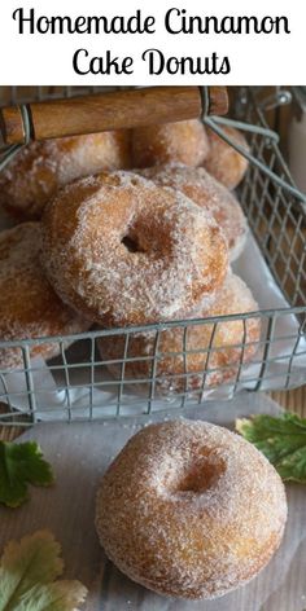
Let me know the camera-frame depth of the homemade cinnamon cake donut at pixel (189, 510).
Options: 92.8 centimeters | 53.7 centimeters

53.7 centimeters

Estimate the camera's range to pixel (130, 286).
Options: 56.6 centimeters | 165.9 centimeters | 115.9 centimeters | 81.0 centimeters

56.6 centimeters

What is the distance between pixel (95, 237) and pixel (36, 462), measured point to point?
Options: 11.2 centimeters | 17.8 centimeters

11.2 centimeters

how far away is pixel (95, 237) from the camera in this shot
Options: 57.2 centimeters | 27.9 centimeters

57.2 centimeters

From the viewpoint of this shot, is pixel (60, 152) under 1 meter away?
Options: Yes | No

Yes

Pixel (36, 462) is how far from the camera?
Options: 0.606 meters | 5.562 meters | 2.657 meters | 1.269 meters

0.606 meters

